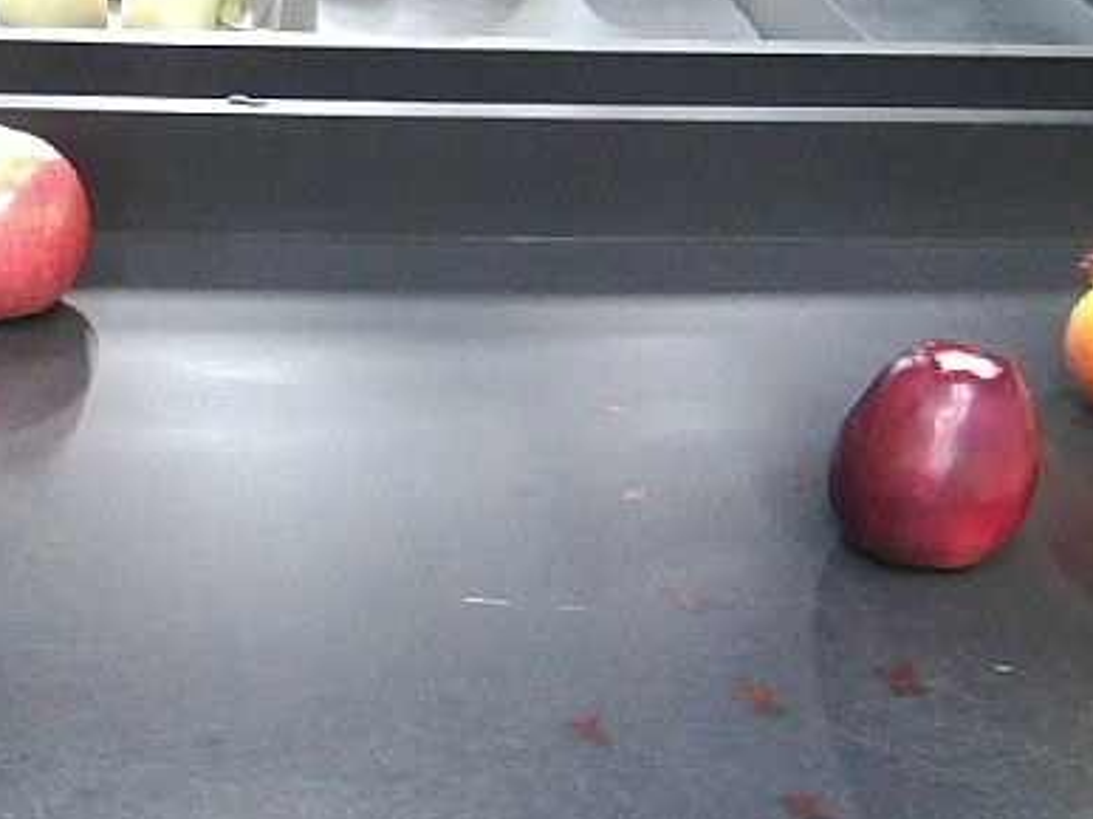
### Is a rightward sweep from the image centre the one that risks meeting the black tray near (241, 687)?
no

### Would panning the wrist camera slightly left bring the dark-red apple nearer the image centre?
no

